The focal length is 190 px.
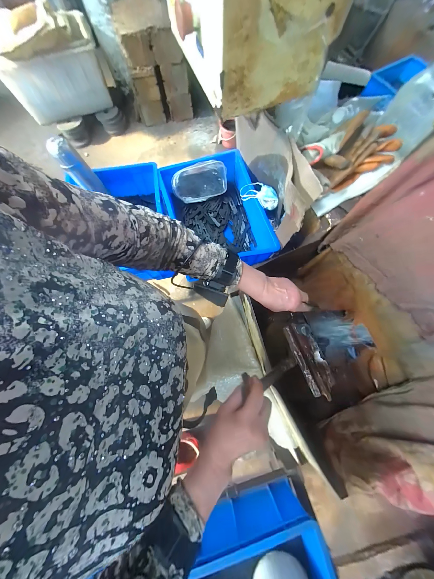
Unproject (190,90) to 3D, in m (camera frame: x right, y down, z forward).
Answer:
(-0.227, -1.692, 1.613)

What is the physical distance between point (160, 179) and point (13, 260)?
696 mm

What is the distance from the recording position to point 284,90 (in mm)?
349

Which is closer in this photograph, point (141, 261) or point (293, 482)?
point (141, 261)

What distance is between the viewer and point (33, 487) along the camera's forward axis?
117 millimetres

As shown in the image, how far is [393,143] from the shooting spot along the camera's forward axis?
42.3 cm

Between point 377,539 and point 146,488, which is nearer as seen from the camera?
point 146,488

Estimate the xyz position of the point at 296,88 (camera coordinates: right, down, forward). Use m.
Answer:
(0.147, -0.372, 0.352)

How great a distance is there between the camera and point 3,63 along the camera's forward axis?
1.22m

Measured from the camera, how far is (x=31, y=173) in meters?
0.15

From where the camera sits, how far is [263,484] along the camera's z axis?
20.45 inches

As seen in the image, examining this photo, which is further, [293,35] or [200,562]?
[200,562]

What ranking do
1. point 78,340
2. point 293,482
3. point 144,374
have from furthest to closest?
point 293,482 > point 144,374 > point 78,340

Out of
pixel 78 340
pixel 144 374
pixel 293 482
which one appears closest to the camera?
pixel 78 340

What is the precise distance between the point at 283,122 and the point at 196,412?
53.44 inches

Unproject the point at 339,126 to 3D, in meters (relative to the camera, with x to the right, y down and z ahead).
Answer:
(0.297, -0.395, 0.460)

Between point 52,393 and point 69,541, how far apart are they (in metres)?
0.10

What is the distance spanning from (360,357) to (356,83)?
0.85m

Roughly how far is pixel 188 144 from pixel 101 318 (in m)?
2.06

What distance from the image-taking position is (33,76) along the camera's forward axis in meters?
1.26

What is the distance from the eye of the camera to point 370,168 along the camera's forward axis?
44.5 cm

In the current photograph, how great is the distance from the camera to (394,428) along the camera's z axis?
1.323 feet

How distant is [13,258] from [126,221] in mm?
114
